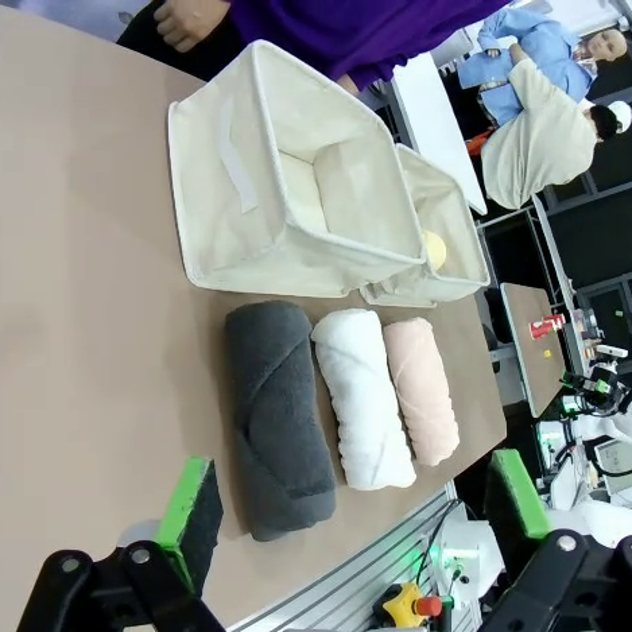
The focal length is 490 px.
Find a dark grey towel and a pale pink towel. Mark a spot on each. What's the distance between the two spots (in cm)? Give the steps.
Dark grey towel: pixel (286, 464), depth ≈ 40.8 cm
Pale pink towel: pixel (415, 360), depth ≈ 69.1 cm
Offset in the image plane ≈ 16.7 cm
Depth offset = 69.1 - 40.8 = 28.3 cm
Distance = √(offset in the image plane² + depth offset²) = √(16.7² + 28.3²) = 32.9 cm
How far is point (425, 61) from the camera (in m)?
1.631
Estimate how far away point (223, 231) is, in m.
0.439
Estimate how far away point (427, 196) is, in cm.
90.6
